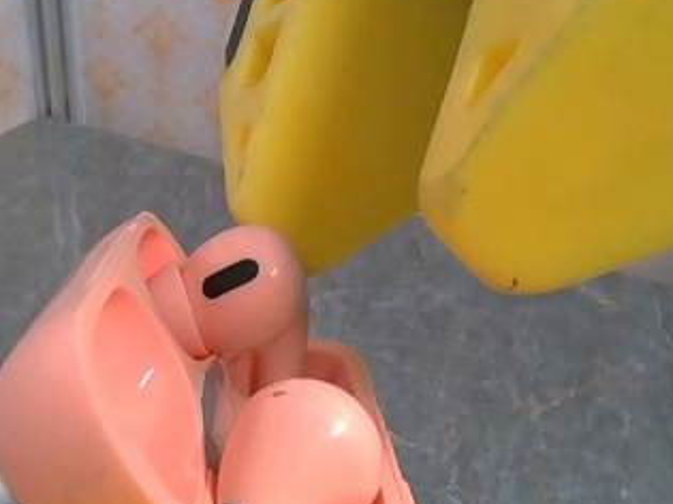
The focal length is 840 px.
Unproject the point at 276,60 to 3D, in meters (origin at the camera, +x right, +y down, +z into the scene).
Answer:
(-0.008, -0.026, 0.116)

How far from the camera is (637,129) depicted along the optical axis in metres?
0.068

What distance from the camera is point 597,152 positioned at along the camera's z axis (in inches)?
2.74

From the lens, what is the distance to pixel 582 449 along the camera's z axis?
51.9 centimetres

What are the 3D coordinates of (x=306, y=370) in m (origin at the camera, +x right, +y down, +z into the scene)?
(-0.003, 0.013, 0.092)

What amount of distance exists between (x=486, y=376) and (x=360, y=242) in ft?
1.549

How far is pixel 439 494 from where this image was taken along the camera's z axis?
0.474 m

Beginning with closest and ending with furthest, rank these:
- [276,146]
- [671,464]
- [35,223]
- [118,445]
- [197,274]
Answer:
[118,445], [197,274], [276,146], [671,464], [35,223]

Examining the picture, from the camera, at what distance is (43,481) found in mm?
62

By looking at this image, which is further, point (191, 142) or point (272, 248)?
point (191, 142)

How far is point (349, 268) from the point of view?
2.212 ft

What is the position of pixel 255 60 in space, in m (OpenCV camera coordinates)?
(-0.012, -0.028, 0.126)

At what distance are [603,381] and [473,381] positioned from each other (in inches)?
3.63

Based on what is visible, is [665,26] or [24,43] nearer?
[665,26]

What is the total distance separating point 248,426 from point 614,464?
48.3 centimetres

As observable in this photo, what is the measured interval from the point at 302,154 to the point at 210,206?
2.091ft

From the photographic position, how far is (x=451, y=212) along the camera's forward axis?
2.89 inches

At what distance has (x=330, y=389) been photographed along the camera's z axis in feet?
0.250

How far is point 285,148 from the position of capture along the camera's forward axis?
0.372ft

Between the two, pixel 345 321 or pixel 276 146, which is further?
pixel 345 321

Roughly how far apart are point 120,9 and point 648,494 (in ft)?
2.174

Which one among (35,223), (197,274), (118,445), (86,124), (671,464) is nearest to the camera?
(118,445)
